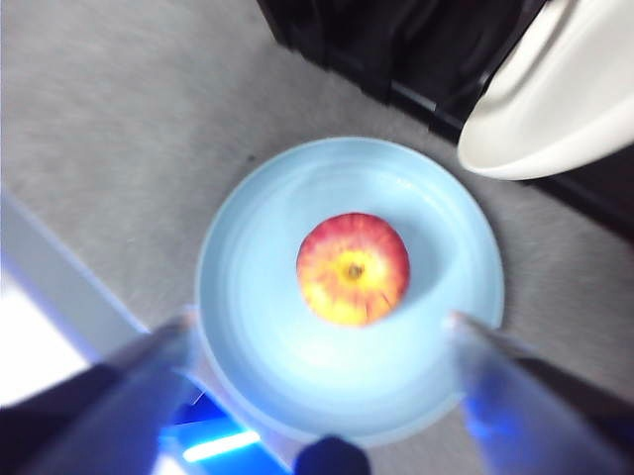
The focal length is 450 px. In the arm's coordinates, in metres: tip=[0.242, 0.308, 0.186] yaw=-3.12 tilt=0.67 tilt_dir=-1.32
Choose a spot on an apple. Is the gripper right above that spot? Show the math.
Apple: at (353, 262)
Going straight down, the gripper lands at: (368, 344)
Gap right in the picture: about -0.002 m
Gap up in the picture: about 0.041 m
Picture right, in the arm's axes = (cos(yaw), sin(yaw)) = (cos(-3.12), sin(-3.12)) = (-1.000, -0.022)
Picture up, in the arm's axes = (-sin(yaw), cos(yaw)) = (0.022, -1.000)
Move = gap right * picture right + gap up * picture up = -0.002 * (-1.000, -0.022) + 0.041 * (0.022, -1.000) = (0.003, -0.041) m
Target = tip + move = (0.242, 0.308) + (0.003, -0.041) = (0.245, 0.267) m
Length of the move = sqrt(0.003^2 + (-0.041)^2) = 0.041 m
Lined up (within 0.02 m)? 0.041 >= 0.02, so no
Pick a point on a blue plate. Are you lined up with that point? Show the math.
Blue plate: at (369, 385)
Going straight down, the gripper lands at: (368, 344)
Gap right in the picture: about -0.001 m
Gap up in the picture: about -0.026 m
Picture right, in the arm's axes = (cos(yaw), sin(yaw)) = (cos(-3.12), sin(-3.12)) = (-1.000, -0.022)
Picture up, in the arm's axes = (-sin(yaw), cos(yaw)) = (0.022, -1.000)
Move = gap right * picture right + gap up * picture up = -0.001 * (-1.000, -0.022) + (-0.026) * (0.022, -1.000) = (0.000, 0.026) m
Target = tip + move = (0.242, 0.308) + (0.000, 0.026) = (0.242, 0.334) m
Length of the move = sqrt(0.000^2 + 0.026^2) = 0.026 m
Lined up (within 0.02 m)? 0.026 >= 0.02, so no
